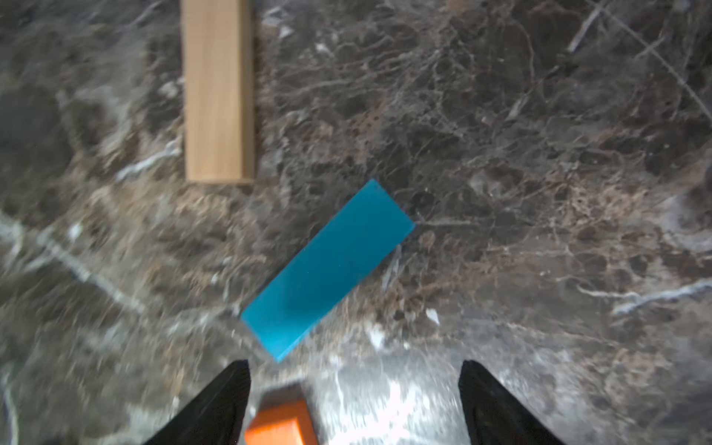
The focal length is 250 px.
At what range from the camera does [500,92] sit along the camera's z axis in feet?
0.40

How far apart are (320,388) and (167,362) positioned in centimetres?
9.0

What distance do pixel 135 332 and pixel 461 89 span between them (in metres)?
0.22

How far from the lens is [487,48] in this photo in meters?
0.12

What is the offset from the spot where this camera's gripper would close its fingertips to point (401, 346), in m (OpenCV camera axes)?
(0.025, 0.006, 0.035)

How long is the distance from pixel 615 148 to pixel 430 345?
0.12 metres

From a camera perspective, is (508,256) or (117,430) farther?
(117,430)

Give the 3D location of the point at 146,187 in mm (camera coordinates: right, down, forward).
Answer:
(-118, -22, 143)

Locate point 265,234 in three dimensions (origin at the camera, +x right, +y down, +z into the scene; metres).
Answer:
(-0.047, 0.003, 0.136)

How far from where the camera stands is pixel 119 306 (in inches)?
5.75

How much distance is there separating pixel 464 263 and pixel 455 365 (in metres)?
0.05

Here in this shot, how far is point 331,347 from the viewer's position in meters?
0.13

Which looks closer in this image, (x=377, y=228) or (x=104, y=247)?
(x=377, y=228)

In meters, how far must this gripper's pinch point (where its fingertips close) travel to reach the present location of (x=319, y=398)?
0.06

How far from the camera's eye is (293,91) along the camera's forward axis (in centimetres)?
13.3

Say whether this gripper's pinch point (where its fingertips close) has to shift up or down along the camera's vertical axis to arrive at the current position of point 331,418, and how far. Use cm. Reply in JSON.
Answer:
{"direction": "down", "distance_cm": 4.4}

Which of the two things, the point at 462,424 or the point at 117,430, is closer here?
the point at 462,424

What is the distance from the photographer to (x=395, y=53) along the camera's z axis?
128 millimetres

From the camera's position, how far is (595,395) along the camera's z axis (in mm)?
121

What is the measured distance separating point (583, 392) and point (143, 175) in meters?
0.25

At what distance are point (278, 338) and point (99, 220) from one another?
0.13 meters

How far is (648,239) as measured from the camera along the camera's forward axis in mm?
117

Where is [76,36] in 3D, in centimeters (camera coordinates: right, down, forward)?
(-16.1, -10.5, 14.6)

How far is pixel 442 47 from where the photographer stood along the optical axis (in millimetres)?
125

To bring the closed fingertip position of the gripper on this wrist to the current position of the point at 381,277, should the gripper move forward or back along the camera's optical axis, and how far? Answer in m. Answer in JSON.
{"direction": "forward", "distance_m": 0.035}
